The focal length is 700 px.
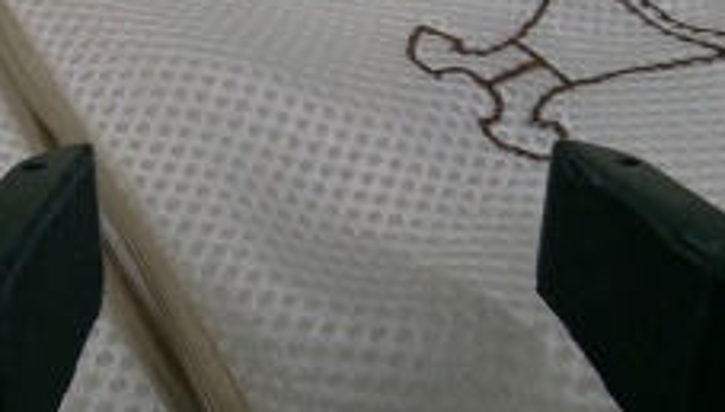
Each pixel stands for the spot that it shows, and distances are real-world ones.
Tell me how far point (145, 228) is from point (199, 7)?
6.0 cm

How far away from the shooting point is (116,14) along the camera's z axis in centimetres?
15.4

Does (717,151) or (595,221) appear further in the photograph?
(717,151)

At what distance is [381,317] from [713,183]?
78 mm

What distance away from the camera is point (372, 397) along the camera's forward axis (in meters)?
0.127

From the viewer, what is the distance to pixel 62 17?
151 mm

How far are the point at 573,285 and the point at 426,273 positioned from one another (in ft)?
0.144

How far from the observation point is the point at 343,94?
154 millimetres

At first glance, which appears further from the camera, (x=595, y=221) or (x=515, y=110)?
(x=515, y=110)

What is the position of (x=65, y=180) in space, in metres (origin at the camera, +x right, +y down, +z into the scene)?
(-0.037, -0.003, 0.082)

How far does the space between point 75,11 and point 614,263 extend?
127 millimetres

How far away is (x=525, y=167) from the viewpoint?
15.7 centimetres

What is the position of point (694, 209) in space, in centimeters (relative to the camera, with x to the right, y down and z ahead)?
(3.6, 0.0, 8.3)

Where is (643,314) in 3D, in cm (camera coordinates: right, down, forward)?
(3.1, 1.2, 8.4)

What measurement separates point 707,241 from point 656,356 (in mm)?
14

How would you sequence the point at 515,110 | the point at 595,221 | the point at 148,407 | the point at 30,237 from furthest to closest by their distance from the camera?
the point at 515,110
the point at 148,407
the point at 595,221
the point at 30,237

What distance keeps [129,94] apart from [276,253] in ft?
0.157

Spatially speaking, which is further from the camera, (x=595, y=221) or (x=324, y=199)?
(x=324, y=199)

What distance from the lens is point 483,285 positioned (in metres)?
0.137

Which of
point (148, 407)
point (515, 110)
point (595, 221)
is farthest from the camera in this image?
point (515, 110)

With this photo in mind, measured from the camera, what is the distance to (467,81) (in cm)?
16.7

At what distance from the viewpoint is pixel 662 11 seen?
19.1cm

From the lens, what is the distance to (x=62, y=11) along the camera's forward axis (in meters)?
0.152
